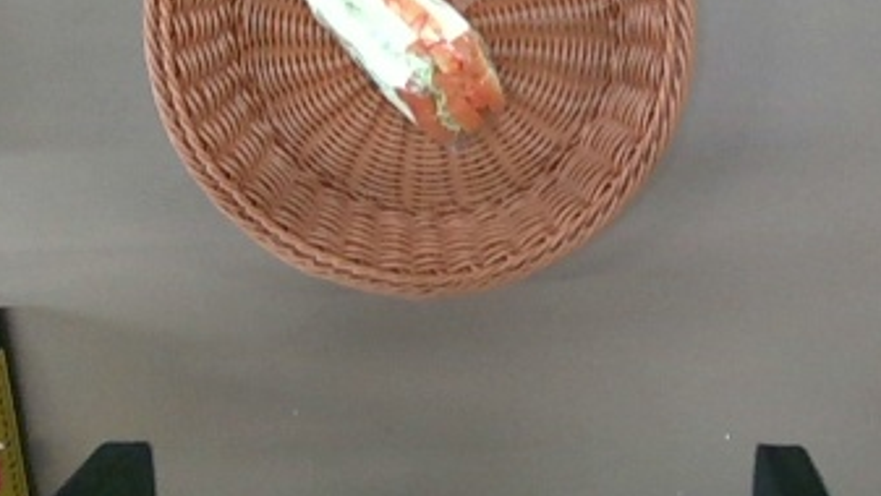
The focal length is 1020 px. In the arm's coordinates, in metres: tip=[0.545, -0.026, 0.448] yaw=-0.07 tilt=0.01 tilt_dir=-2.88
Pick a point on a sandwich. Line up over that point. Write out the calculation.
Sandwich: pixel (393, 14)
Spot straight below the gripper: (516, 101)
Gap right in the image ≈ -0.056 m
Gap up in the image ≈ 0.056 m
Image right, in the arm's axes = (cos(yaw), sin(yaw)) = (cos(-0.07), sin(-0.07)) = (0.998, -0.070)
Image up, in the arm's axes = (-sin(yaw), cos(yaw)) = (0.070, 0.998)
Move = gap right * image right + gap up * image up = -0.056 * (0.998, -0.070) + 0.056 * (0.070, 0.998) = (-0.052, 0.060) m
New position = tip + move = (0.545, -0.026) + (-0.052, 0.060) = (0.493, 0.034) m
Length of the move = sqrt((-0.052)^2 + 0.060^2) = 0.079 m
Lined up already (within 0.02 m)? 0.079 >= 0.02, so no
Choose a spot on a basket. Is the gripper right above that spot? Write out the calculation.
Basket: pixel (233, 137)
Spot straight below the gripper: (516, 101)
Gap right in the image ≈ -0.159 m
Gap up in the image ≈ -0.014 m
Image right, in the arm's axes = (cos(yaw), sin(yaw)) = (cos(-0.07), sin(-0.07)) = (0.998, -0.070)
Image up, in the arm's axes = (-sin(yaw), cos(yaw)) = (0.070, 0.998)
Move = gap right * image right + gap up * image up = -0.159 * (0.998, -0.070) + (-0.014) * (0.070, 0.998) = (-0.160, -0.003) m
New position = tip + move = (0.545, -0.026) + (-0.160, -0.003) = (0.385, -0.029) m
Length of the move = sqrt((-0.160)^2 + (-0.003)^2) = 0.160 m
Lined up (within 0.02 m)? 0.160 >= 0.02, so no
